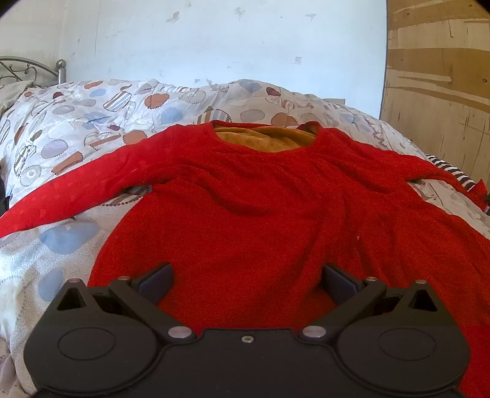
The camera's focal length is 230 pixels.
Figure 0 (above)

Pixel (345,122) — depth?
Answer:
about 52.9 cm
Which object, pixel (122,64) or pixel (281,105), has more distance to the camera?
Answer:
pixel (122,64)
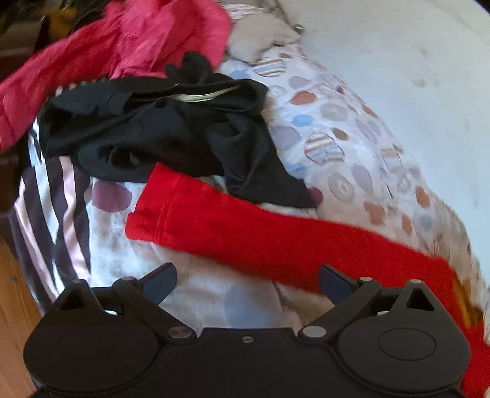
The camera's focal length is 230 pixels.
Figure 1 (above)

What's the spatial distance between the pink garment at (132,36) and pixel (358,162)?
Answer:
about 53.4 cm
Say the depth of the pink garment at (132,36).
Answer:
about 33.2 cm
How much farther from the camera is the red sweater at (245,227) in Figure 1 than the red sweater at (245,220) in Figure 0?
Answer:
3.3 cm
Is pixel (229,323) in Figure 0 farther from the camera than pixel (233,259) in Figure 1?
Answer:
no
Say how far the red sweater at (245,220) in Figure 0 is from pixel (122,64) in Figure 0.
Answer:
about 158.3 cm
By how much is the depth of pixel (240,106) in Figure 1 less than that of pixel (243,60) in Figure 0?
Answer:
86.8 cm
